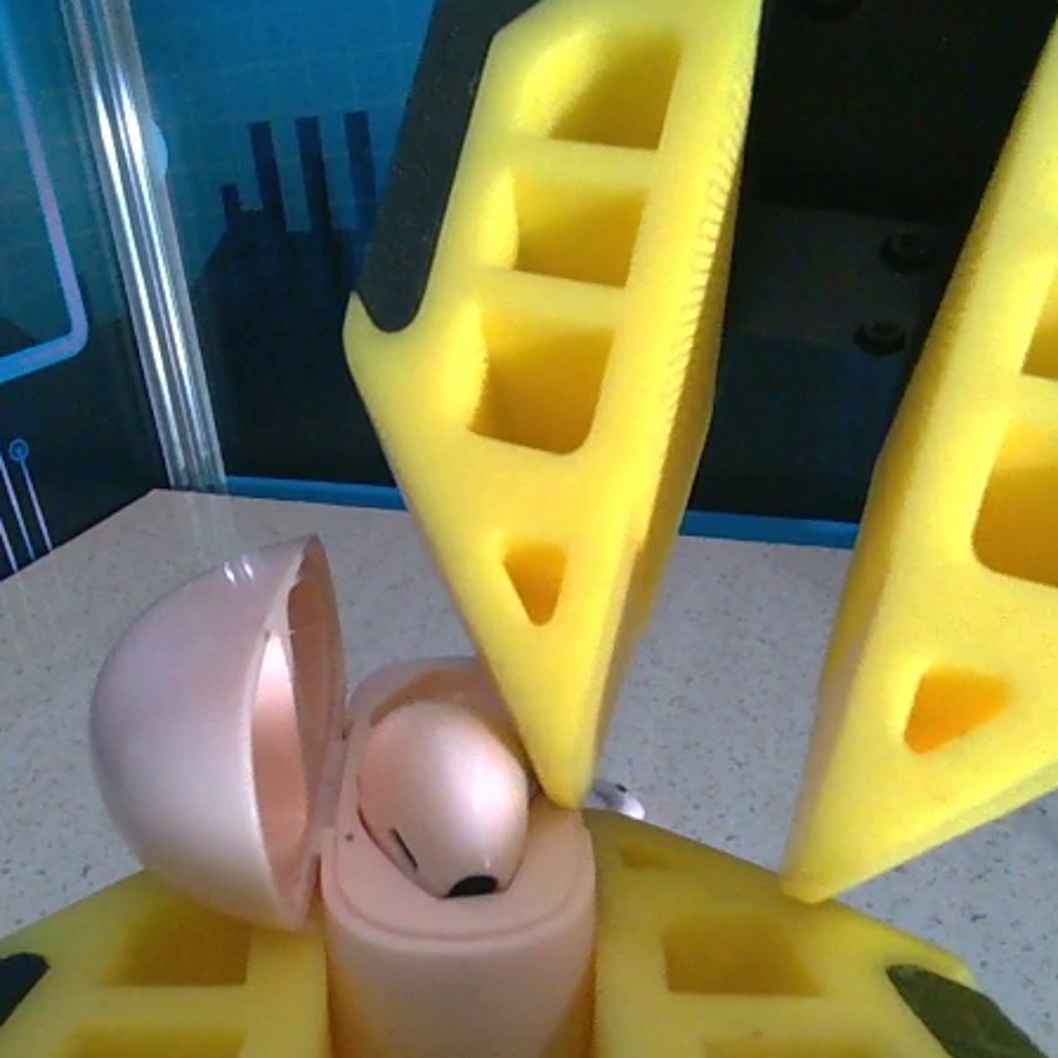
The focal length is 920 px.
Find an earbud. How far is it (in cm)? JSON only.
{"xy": [442, 785], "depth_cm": 6.3}
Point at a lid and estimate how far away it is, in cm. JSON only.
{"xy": [218, 716], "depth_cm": 5.9}
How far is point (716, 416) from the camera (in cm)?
67.6
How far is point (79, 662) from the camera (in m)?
0.578
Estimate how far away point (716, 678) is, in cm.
49.7
